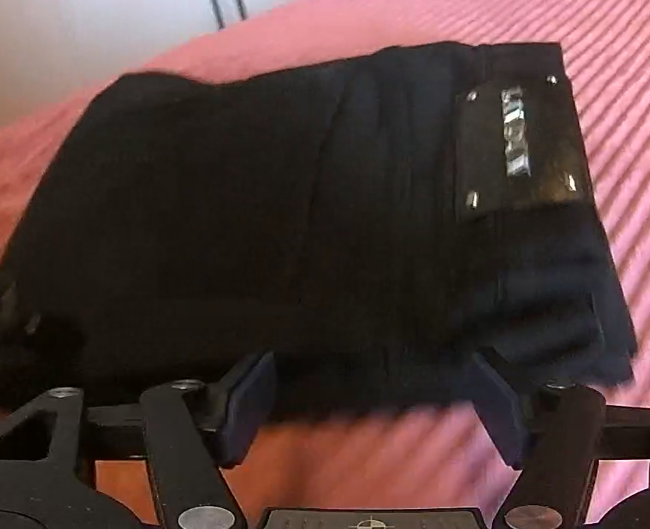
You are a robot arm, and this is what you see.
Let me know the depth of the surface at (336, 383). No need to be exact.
approximately 22 centimeters
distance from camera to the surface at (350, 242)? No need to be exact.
approximately 25 centimeters
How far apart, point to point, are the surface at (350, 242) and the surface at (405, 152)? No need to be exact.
approximately 7 centimeters
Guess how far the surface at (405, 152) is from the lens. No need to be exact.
approximately 28 centimeters
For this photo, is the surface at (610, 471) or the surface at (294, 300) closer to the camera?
the surface at (610, 471)
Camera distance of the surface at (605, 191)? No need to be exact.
approximately 29 centimeters
